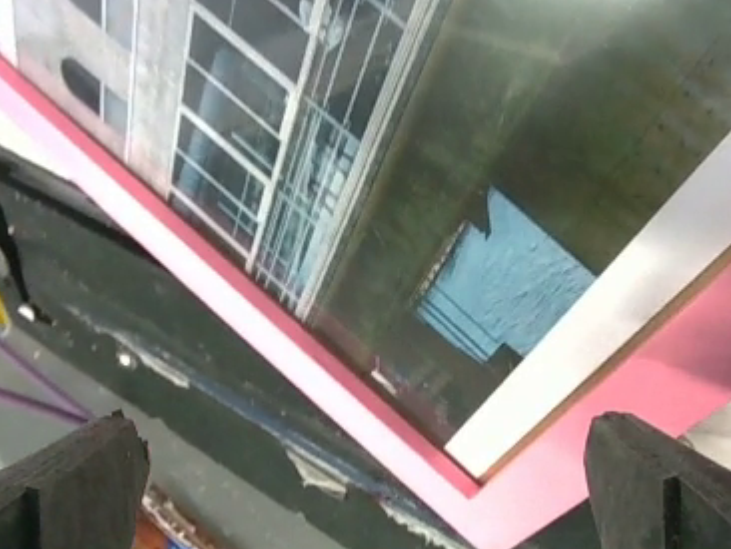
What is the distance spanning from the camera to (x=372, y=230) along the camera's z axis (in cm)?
21.0

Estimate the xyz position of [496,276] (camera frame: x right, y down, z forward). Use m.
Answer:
(0.032, 0.001, 0.189)

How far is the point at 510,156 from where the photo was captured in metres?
0.168

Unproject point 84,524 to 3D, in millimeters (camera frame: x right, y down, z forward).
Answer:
(-43, 38, 119)

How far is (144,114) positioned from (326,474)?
165 millimetres

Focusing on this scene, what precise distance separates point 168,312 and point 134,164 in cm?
9.9

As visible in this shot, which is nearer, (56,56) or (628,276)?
(628,276)

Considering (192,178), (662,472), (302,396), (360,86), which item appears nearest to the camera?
(662,472)

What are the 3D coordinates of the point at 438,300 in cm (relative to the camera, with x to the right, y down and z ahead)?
(1.9, 0.7, 20.8)

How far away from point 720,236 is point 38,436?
62.3 centimetres

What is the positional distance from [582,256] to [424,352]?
0.068 m

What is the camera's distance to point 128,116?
10.08 inches

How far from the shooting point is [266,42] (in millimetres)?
198

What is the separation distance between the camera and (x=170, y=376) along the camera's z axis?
0.380 m

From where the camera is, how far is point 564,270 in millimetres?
174

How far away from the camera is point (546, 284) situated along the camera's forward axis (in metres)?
0.180

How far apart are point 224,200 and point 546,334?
0.365 ft

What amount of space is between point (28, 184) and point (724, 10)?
34.0 cm

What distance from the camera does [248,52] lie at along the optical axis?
0.203m

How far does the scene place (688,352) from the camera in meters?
0.156

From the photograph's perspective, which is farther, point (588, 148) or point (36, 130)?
point (36, 130)

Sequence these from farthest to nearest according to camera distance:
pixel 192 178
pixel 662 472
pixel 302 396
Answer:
pixel 302 396 → pixel 192 178 → pixel 662 472

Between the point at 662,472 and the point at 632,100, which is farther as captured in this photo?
the point at 632,100
